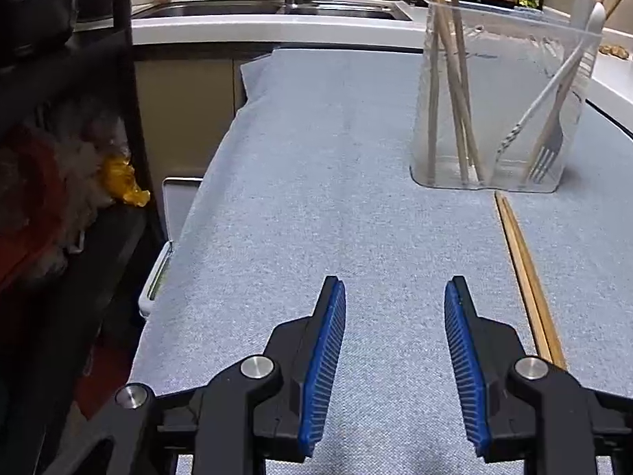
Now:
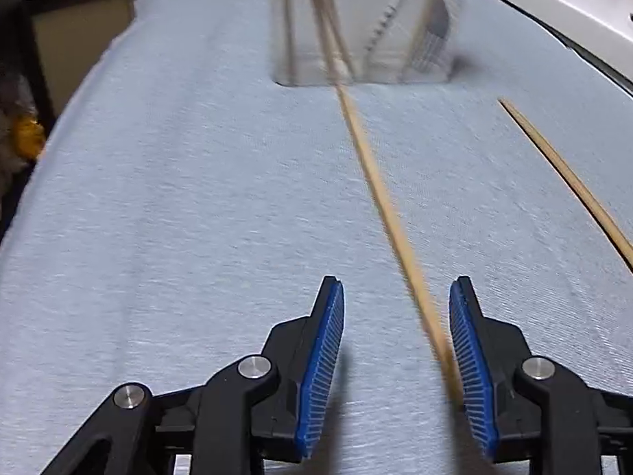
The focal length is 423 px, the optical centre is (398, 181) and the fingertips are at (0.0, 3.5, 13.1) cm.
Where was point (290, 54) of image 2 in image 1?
[431, 158]
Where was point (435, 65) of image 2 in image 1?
[548, 176]
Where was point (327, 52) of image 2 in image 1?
[461, 159]
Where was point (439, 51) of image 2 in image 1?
[552, 163]
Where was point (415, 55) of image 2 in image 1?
[532, 166]
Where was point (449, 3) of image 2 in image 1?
[563, 125]
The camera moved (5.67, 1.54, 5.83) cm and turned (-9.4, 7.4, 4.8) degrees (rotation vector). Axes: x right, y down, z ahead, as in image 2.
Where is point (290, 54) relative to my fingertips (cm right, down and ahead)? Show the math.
Match in image 1: (431, 158)
Lens distortion: too large to triangulate
Depth by eye ~ 29.2 cm
Right of the camera ~ -7.9 cm
Down from the camera ~ -9.3 cm
Offset = (right, down, depth) - fingertips = (-7.9, -9.3, 29.2) - (0.0, 3.5, 13.1) = (-7.9, -12.8, 16.1) cm
Between the fingers? no
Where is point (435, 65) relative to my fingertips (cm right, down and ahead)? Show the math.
Match in image 1: (548, 176)
Lens distortion: too large to triangulate
Depth by eye ~ 32.7 cm
Right of the camera ~ 3.0 cm
Down from the camera ~ -9.2 cm
Offset = (right, down, depth) - fingertips = (3.0, -9.2, 32.7) - (0.0, 3.5, 13.1) = (3.0, -12.7, 19.6) cm
Between the fingers? no
